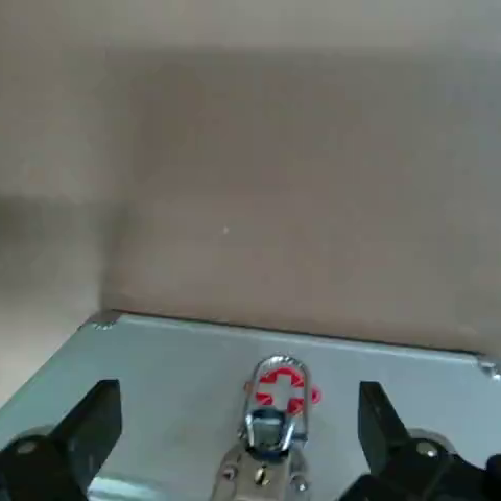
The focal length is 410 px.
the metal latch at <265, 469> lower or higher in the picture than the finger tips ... lower
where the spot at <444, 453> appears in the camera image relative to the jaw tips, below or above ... below
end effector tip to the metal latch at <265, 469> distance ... 1.2 in
